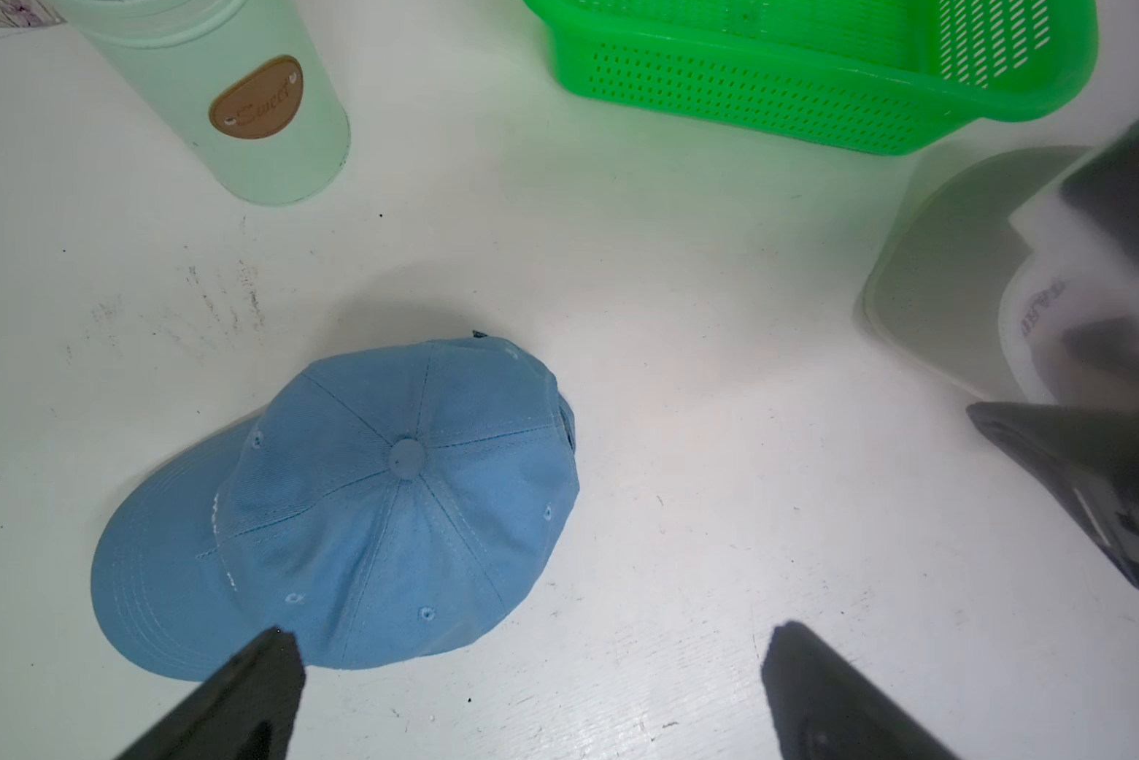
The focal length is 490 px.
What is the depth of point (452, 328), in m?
0.350
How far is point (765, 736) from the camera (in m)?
0.305
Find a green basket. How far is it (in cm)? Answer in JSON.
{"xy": [755, 90], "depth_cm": 34.2}
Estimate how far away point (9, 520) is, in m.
0.311
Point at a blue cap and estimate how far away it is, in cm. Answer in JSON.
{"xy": [392, 515], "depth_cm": 21.2}
